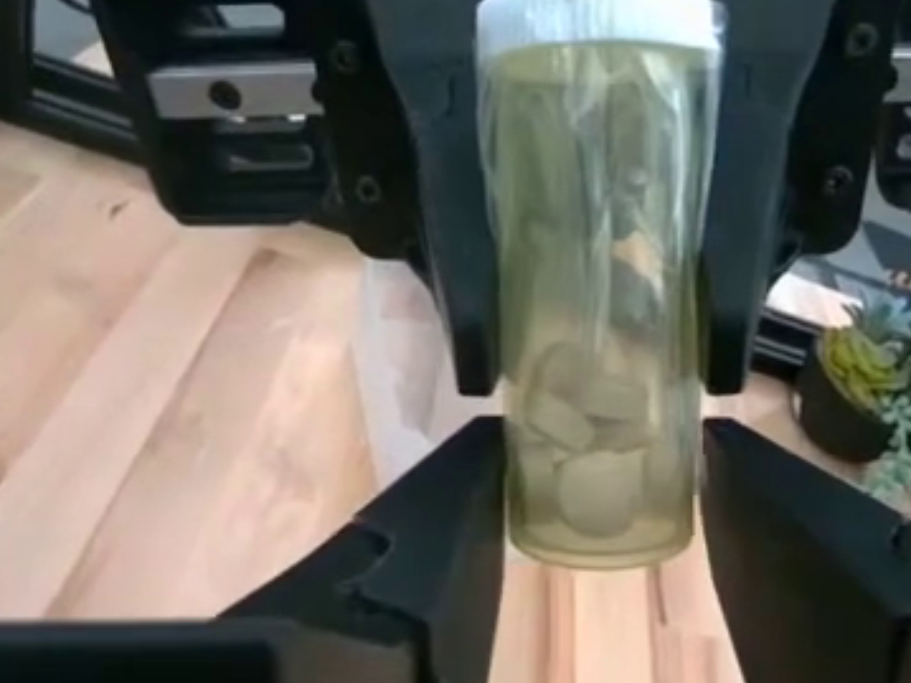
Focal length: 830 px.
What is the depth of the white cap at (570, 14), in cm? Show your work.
Actual size ≈ 2.8 cm
Edges: (479, 18), (715, 8)
Apparent size = sqrt((715 - 479)^2 + (18 - 8)^2) = 236 px
Depth = focal length * actual size / apparent size = 830 * 2.8 / 236 = 9.8 cm
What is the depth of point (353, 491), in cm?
43.1
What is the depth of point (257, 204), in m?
0.176
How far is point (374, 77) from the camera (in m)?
0.138
